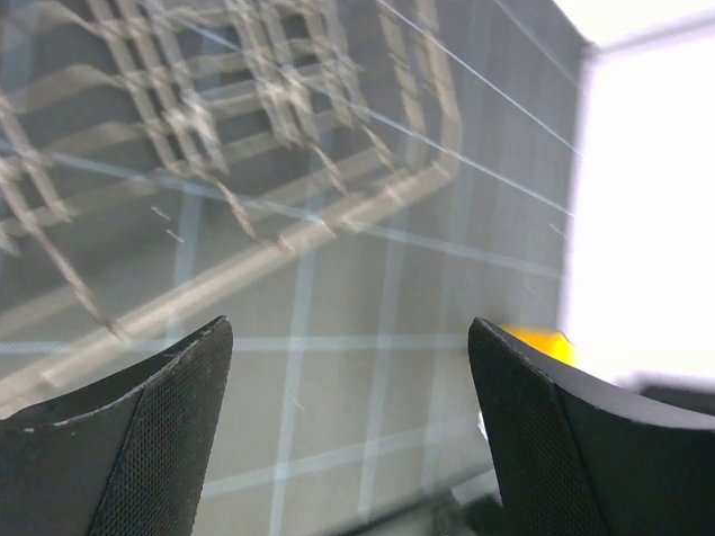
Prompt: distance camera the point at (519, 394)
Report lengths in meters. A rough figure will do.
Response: 0.10 meters

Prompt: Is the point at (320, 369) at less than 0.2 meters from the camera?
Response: No

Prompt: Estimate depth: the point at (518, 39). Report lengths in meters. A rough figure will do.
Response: 0.62 meters

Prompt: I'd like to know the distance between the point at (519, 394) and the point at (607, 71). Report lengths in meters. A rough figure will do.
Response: 0.90 meters

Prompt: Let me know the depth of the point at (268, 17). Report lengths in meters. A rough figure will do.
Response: 0.33 meters

